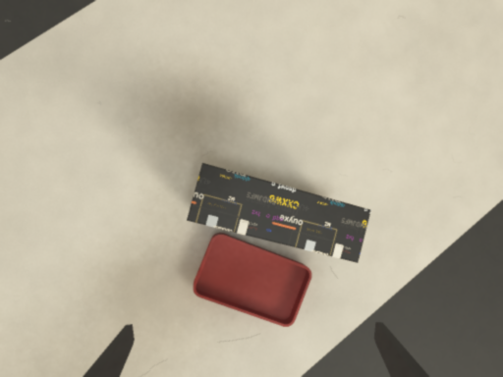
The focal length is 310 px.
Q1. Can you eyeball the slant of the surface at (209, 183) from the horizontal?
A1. About 0 degrees

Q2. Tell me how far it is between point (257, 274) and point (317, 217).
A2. About 7.8 centimeters

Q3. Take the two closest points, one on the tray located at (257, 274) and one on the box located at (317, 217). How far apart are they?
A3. About 0.9 centimeters

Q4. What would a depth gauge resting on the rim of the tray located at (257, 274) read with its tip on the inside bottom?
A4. About 0.8 centimeters

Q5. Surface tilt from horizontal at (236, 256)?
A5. About 0 degrees

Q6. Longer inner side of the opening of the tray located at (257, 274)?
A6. About 7.1 centimeters

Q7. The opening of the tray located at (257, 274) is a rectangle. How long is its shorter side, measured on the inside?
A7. About 4.0 centimeters

